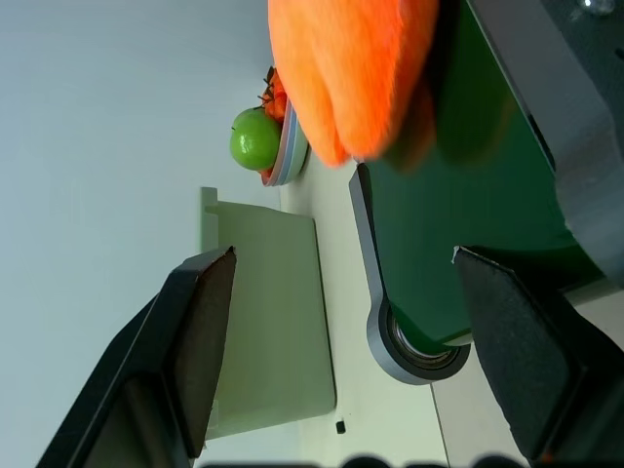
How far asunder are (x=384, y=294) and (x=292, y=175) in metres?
0.40

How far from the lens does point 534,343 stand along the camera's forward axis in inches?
2.65

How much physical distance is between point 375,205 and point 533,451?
0.342ft

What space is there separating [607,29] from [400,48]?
43 millimetres

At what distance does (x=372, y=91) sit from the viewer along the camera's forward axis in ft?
0.34

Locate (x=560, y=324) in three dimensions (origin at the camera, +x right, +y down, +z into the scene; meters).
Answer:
(0.042, 0.015, 0.065)

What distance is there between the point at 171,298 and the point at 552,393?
0.07m

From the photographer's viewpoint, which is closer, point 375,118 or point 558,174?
point 558,174

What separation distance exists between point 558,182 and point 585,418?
0.127 ft

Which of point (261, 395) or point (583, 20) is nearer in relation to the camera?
point (583, 20)

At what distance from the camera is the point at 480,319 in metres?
0.09

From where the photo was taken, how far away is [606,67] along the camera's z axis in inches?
2.65

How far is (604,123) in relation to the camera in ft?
0.20

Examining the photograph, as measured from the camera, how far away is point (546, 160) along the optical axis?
0.249ft

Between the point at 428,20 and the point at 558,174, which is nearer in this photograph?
the point at 558,174

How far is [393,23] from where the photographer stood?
0.309 feet

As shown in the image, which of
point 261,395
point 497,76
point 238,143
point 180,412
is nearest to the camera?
point 180,412

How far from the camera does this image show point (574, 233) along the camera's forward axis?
0.06 m

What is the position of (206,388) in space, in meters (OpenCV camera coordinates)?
(-0.021, 0.030, 0.075)

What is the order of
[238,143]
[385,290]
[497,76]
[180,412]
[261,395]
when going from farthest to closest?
1. [238,143]
2. [261,395]
3. [385,290]
4. [497,76]
5. [180,412]

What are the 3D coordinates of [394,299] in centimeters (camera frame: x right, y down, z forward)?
(3.0, 2.4, 14.1)

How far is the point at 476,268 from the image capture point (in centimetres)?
8.9
